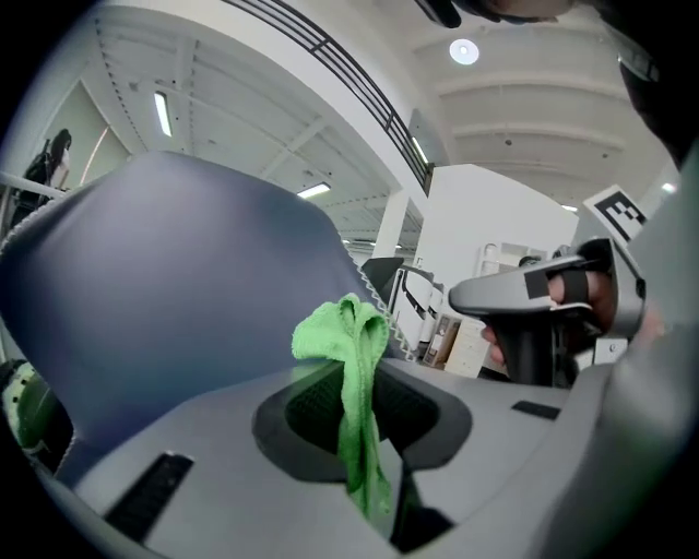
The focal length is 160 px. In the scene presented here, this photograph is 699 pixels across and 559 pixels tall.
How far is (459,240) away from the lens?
253.5cm

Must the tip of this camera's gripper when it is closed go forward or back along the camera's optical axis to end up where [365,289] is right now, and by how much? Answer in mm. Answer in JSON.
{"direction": "forward", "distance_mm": 63}

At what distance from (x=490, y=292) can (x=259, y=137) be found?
3489 millimetres

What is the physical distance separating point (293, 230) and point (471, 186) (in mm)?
3755

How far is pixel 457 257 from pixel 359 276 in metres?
2.951

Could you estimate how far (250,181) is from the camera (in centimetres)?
14.9

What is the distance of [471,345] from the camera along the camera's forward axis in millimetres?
1677

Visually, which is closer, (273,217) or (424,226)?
(273,217)

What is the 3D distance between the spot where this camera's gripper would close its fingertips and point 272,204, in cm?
16.6

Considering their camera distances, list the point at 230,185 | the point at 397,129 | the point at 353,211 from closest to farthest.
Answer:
the point at 230,185 → the point at 397,129 → the point at 353,211

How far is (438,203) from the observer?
9.486 ft

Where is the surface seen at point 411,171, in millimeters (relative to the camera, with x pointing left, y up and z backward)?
(-986, 1822, -2411)

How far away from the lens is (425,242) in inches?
116.07

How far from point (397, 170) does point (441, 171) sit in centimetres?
170.5

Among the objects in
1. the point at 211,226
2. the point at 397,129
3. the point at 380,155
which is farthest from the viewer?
the point at 397,129

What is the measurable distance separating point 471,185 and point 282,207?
3764mm

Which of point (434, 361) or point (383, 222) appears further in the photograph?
point (383, 222)

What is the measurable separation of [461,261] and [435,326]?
1.206 metres

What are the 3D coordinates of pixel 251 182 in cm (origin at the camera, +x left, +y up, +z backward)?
(11.1, 10.6, -14.9)

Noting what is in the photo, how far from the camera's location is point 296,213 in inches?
6.60

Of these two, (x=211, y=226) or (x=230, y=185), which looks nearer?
(x=211, y=226)

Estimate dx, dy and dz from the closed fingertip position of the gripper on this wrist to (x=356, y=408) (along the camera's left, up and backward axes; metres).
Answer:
(0.006, -0.022, 0.028)

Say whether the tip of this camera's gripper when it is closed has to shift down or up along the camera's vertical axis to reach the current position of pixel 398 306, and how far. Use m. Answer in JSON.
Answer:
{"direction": "down", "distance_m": 0.214}

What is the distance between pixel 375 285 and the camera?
94.6cm

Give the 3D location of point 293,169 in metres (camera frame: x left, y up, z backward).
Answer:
(1.219, 2.256, -2.908)

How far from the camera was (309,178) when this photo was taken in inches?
124.24

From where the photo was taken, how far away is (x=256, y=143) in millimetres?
2187
